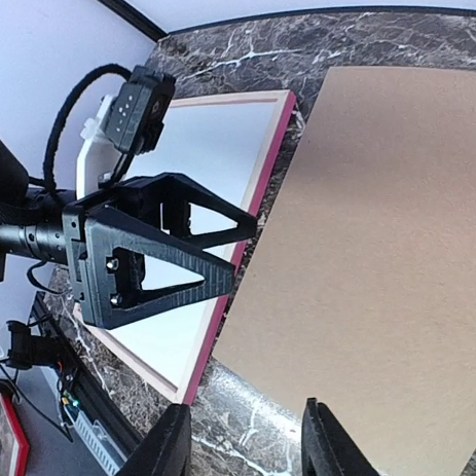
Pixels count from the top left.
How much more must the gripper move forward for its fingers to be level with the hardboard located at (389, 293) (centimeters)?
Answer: approx. 20.0 cm
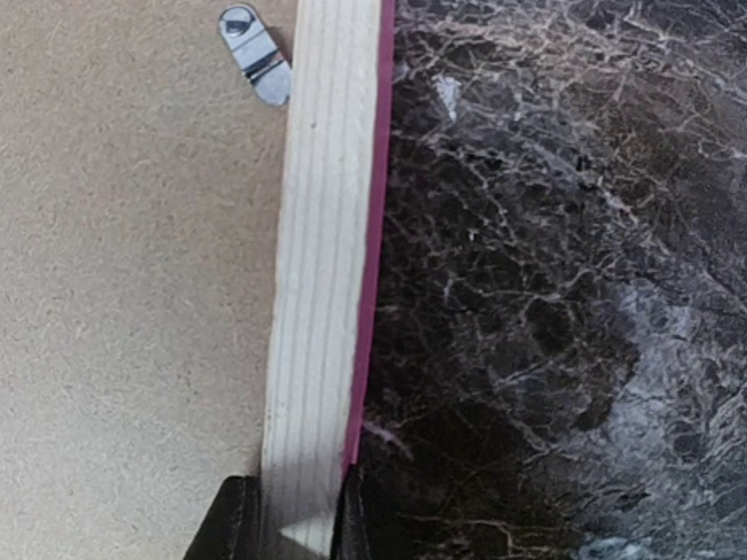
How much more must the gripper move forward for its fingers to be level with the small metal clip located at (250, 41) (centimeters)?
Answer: approx. 4.7 cm
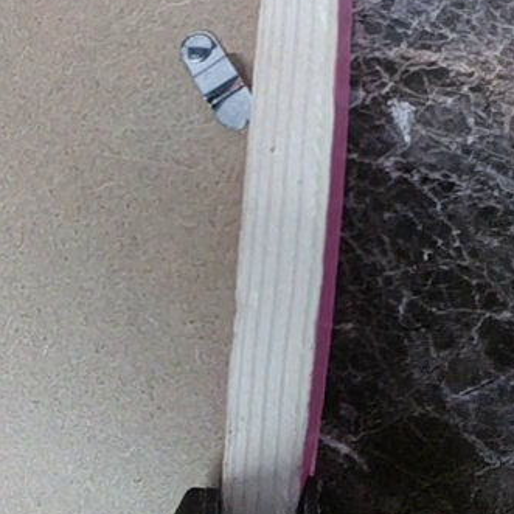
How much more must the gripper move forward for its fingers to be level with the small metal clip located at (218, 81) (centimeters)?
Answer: approx. 4.9 cm
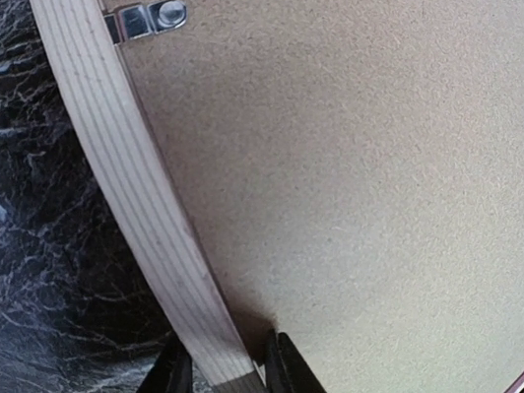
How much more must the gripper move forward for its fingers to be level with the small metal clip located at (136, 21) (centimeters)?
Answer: approx. 2.4 cm
